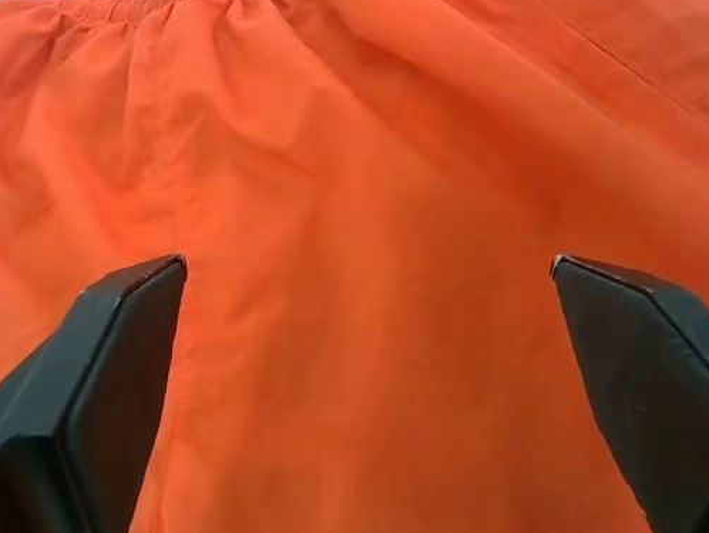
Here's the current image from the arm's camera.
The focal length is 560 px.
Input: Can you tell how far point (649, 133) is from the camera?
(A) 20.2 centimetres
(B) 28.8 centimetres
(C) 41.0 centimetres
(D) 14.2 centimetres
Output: D
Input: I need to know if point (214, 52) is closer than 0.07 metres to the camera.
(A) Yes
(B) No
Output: B
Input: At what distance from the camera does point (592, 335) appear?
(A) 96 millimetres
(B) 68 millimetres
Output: A
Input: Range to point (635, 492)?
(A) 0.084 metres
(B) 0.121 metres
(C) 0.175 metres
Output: A
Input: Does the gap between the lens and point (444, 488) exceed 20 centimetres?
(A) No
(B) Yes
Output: A
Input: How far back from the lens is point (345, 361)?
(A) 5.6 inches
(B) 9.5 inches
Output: A
